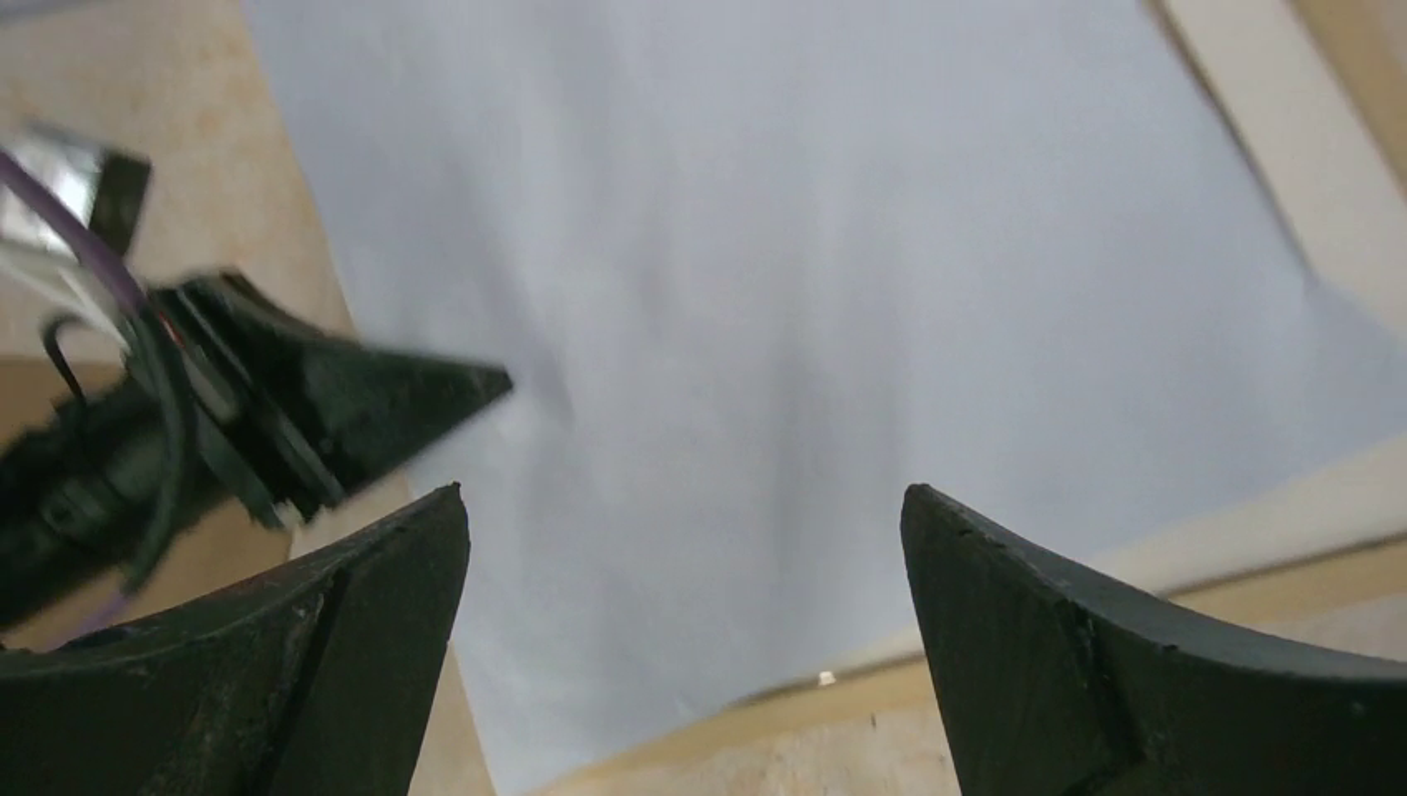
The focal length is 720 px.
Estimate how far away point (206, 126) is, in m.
0.476
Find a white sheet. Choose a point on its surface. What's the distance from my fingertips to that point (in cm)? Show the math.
Where the fingertips would meet: at (684, 502), depth ≈ 14.9 cm
White sheet: at (797, 299), depth ≈ 33.3 cm
Ahead = object depth − fingertip depth = 33.3 − 14.9 = 18.4 cm
Right of the fingertips ≈ 4.7 cm
Down from the fingertips ≈ -6.8 cm
Total distance = √(ahead² + right² + down²) = √(18.4² + 4.7² + (-6.8)²) = 20.2 cm
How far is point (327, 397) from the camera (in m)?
0.275
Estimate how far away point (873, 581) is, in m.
0.302
